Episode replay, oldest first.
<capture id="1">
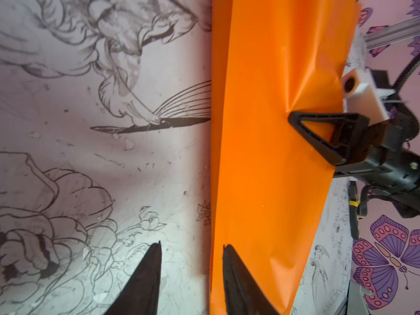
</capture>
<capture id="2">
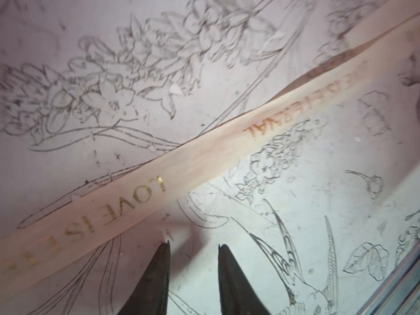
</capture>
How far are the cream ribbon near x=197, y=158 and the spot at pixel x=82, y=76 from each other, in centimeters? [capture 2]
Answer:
6.5 centimetres
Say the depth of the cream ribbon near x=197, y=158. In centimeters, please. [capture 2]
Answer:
9.9 centimetres
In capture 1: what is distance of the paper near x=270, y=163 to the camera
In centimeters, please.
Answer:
21.8 centimetres
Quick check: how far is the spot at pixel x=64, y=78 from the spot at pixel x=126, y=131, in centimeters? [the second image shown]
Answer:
3.2 centimetres
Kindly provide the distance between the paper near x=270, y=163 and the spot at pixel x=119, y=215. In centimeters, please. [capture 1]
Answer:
17.1 centimetres
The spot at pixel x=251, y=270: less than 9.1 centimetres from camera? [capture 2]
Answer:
no
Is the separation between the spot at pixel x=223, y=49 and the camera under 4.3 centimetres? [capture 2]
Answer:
no
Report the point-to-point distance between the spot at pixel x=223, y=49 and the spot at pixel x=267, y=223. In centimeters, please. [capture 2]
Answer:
10.7 centimetres
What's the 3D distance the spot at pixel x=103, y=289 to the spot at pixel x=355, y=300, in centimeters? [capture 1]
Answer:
70.9 centimetres
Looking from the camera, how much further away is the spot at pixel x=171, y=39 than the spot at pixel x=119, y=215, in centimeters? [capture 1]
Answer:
2.0 centimetres
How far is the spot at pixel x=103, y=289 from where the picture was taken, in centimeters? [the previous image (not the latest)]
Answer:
10.7 centimetres
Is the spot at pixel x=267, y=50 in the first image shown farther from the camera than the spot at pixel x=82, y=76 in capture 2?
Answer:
yes
